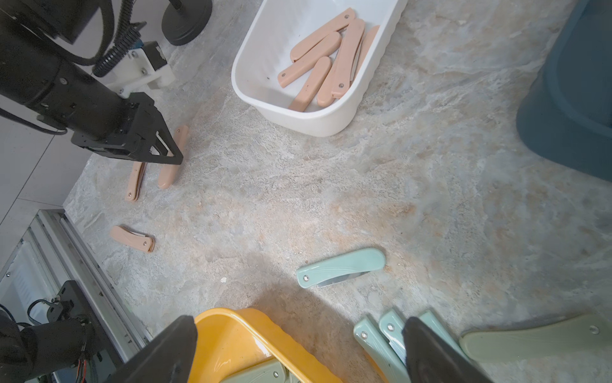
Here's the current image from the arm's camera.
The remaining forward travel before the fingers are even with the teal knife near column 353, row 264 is 12 centimetres.
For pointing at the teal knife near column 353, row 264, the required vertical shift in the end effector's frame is down.
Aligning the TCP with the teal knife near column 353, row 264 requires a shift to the right.
